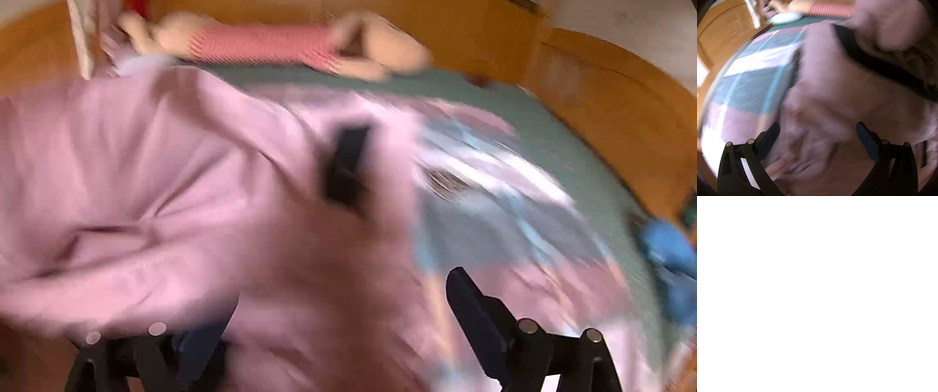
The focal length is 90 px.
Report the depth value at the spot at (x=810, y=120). ~12.8 centimeters
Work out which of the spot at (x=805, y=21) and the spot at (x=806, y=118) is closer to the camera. the spot at (x=806, y=118)
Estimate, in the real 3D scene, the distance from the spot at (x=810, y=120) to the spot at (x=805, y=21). ~78.9 centimeters
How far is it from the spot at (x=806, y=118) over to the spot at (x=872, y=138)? ~9.1 centimeters
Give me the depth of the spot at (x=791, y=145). ~11.9 centimeters
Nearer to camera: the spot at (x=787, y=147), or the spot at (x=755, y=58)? the spot at (x=787, y=147)
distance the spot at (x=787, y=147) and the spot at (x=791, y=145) ~0.7 centimeters
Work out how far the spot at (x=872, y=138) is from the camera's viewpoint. ~6.7 centimeters
